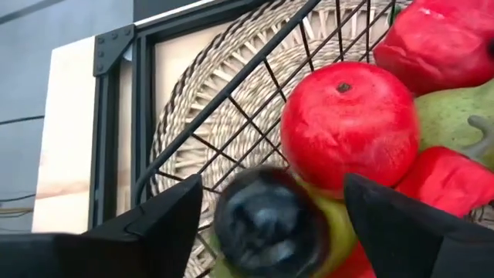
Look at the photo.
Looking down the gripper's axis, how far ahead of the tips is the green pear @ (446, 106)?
Approx. 5.0cm.
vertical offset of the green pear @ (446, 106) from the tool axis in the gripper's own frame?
2.4cm up.
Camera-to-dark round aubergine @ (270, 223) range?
Approx. 11.5cm.
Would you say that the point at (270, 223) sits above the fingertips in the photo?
No.
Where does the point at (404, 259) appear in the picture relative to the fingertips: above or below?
Below.
